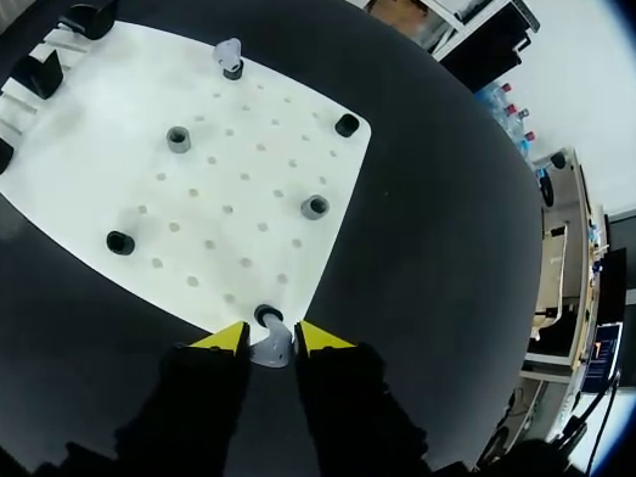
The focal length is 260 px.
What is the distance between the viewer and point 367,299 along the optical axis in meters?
0.153

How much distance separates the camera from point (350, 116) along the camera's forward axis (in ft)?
0.469

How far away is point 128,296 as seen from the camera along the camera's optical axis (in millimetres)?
101

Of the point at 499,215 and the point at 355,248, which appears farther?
the point at 499,215

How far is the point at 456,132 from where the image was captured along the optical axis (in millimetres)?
218

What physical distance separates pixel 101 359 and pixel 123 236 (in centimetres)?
7.3

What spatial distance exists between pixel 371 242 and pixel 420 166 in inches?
3.15

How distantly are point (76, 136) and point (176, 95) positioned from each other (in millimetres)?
68

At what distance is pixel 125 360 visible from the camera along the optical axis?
0.096 meters

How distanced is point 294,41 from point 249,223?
0.151 meters

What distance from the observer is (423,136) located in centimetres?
19.3

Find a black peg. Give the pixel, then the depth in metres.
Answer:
(268, 309), 0.115 metres

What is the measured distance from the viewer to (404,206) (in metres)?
0.172

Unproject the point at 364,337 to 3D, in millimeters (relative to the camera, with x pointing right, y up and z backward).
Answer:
(30, -61, -150)

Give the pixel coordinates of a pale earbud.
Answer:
(270, 347)

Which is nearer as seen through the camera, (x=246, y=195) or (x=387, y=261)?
(x=246, y=195)

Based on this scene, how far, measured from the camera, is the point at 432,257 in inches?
7.03

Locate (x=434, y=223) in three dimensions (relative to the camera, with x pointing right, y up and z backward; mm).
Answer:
(90, 11, -183)

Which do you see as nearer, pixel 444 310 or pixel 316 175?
pixel 316 175

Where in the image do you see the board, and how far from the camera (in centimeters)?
[213,191], 12.1 centimeters
